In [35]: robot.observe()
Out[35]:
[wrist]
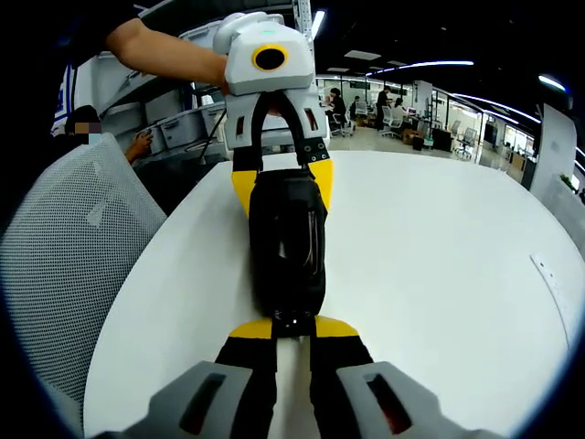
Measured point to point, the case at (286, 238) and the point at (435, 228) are 20.7 cm apart.
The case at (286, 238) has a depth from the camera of 10.6 cm.
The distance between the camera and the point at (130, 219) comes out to 20.9 cm.
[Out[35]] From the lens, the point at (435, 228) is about 20.1 cm away.
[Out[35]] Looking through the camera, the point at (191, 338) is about 11.4 cm away.
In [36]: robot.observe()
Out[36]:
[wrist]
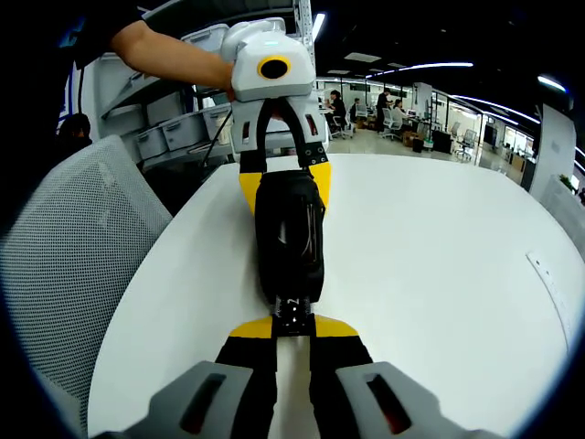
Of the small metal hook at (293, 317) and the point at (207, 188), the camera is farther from the point at (207, 188).
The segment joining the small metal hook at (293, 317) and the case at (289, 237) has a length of 5.0 cm.
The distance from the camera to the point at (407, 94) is 417.0 cm.
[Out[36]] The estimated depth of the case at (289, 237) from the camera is 11.3 cm.
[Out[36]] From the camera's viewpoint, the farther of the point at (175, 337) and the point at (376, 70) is the point at (376, 70).
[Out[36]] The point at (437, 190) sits 30.4 cm from the camera.
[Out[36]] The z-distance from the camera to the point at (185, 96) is 175.6 cm.
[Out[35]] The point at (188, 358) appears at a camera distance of 10.1 cm.
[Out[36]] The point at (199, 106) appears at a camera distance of 228.2 cm.
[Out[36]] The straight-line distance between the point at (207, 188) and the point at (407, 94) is 655.3 cm.
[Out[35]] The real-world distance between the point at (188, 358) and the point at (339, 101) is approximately 484.3 cm.
